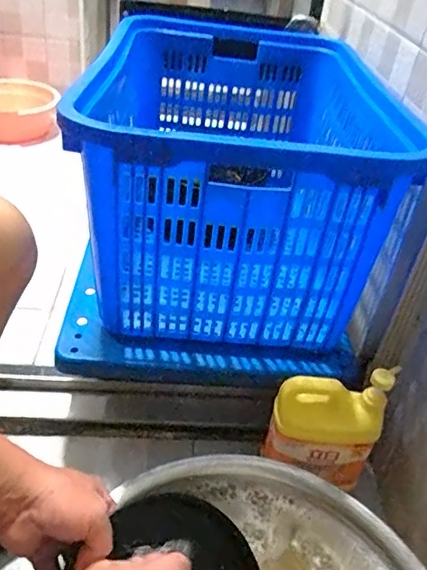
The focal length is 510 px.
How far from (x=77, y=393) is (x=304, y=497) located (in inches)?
16.36

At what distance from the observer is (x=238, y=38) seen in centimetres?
109.8

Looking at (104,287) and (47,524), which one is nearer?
(47,524)

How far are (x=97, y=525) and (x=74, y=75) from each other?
158.0 cm

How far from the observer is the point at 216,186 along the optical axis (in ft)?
1.96

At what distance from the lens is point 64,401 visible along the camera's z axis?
0.87m

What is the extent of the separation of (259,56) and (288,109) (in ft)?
0.43

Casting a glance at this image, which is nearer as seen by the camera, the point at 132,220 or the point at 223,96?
the point at 132,220

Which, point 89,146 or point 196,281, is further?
point 196,281

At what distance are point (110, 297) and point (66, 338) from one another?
0.09 meters

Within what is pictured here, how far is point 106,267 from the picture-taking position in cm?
71.8

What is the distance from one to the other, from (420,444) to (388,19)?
2.400 ft

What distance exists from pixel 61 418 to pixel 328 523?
45.2cm

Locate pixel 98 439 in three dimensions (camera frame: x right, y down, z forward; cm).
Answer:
(-18.7, 25.1, 84.6)

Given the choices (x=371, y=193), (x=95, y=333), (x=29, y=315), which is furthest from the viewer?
(x=29, y=315)

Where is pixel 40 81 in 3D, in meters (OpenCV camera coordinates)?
(-0.605, -0.711, 1.755)

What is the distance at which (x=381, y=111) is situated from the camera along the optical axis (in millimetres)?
774

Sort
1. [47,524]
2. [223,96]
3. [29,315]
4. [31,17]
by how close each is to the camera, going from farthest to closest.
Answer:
1. [31,17]
2. [223,96]
3. [29,315]
4. [47,524]

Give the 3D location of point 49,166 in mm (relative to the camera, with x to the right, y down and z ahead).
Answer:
(-606, -440, 1873)

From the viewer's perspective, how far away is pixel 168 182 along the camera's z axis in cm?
60.5

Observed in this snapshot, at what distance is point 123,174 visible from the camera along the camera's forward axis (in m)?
0.61

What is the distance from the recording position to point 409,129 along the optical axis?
2.220 feet

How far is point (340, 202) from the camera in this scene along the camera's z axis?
0.62 meters
